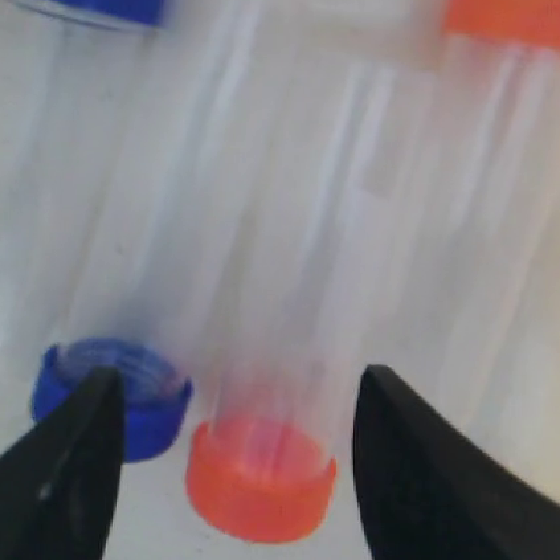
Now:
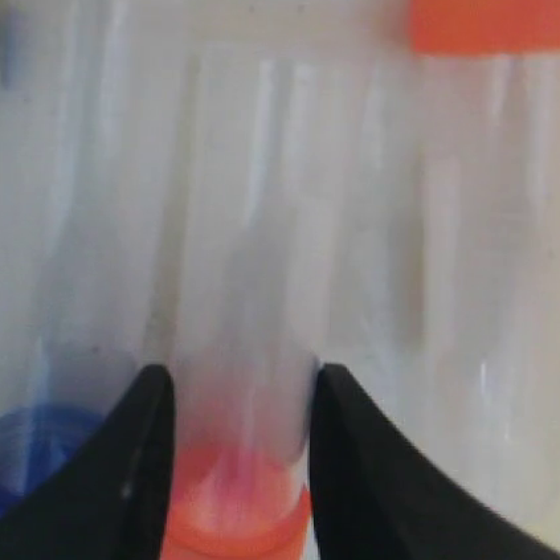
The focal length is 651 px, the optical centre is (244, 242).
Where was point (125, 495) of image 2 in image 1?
on the gripper
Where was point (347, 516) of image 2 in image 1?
on the gripper
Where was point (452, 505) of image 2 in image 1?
on the gripper
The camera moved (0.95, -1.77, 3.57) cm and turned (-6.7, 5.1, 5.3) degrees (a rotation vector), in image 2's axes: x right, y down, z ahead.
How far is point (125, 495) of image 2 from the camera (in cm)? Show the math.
Same point in image 1: it moves with the camera, so can't triangulate
Depth by eye ≈ 7.6 cm
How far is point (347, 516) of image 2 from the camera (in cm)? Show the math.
Same point in image 1: it moves with the camera, so can't triangulate
Depth by eye ≈ 8.7 cm
